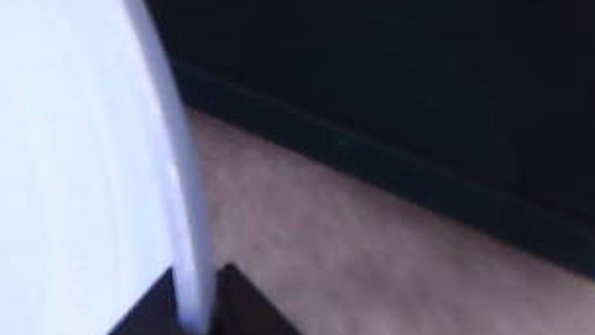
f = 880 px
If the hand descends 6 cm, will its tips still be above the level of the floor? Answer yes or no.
Yes.
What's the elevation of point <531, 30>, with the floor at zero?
0.0 cm.
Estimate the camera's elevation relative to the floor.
22.2 cm.
